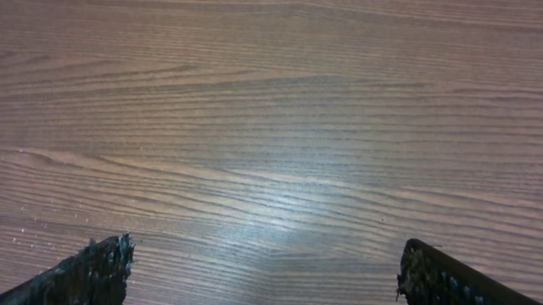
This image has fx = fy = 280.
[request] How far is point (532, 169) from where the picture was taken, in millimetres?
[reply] Around 269 mm.
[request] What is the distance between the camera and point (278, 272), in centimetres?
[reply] Around 25 cm.
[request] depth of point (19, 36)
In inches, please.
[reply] Around 14 in.
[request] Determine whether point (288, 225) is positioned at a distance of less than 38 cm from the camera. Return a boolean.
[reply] True
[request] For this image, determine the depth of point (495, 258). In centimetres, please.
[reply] Around 25 cm.
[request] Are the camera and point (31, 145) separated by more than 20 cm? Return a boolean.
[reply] True
